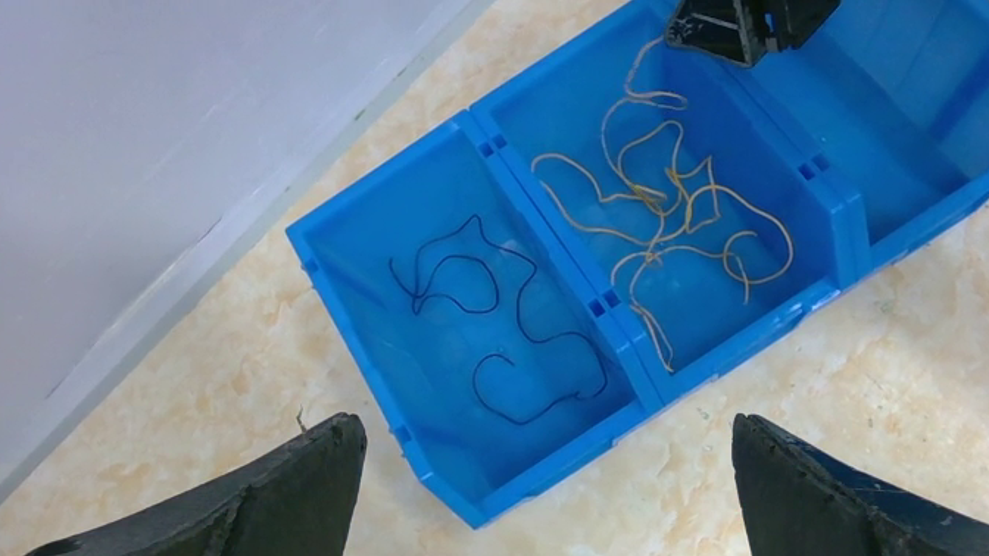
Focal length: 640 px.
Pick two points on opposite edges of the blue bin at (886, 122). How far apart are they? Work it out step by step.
Physical size ≈ 24.5 cm
Opposite edges: (584, 34), (780, 336)
Size in the image = √((780 − 584)² + (336 − 34)²) = 360 px
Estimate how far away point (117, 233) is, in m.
0.515
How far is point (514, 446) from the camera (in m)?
0.486
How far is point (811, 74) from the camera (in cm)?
51.7
